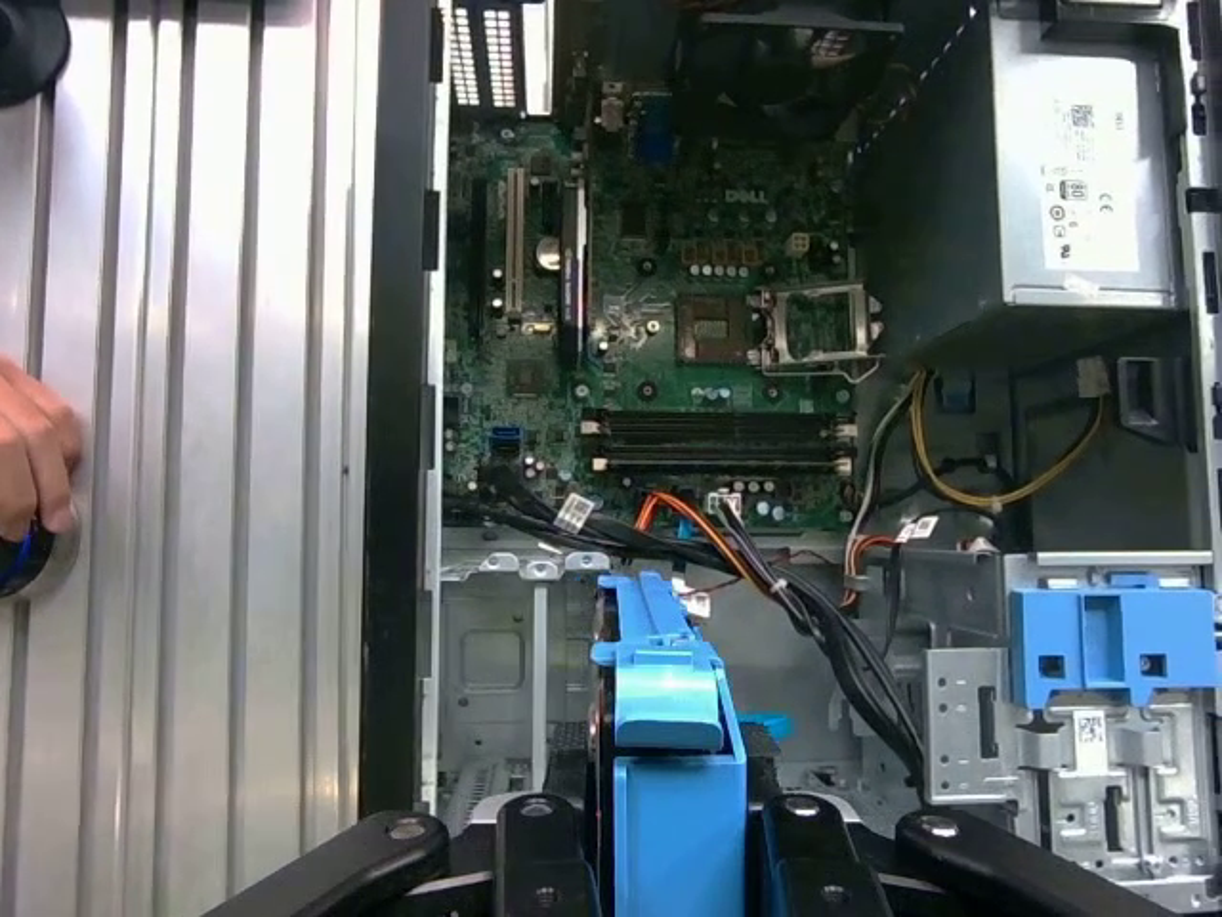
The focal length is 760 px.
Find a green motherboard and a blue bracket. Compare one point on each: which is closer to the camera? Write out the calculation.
Green motherboard: pixel (613, 373), depth ≈ 44.3 cm
Blue bracket: pixel (1131, 639), depth ≈ 29.4 cm
Comparison: 29.4 < 44.3
Closer to the camera: blue bracket
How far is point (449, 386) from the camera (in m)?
0.434
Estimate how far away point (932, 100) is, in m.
0.375
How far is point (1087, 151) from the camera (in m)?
0.325
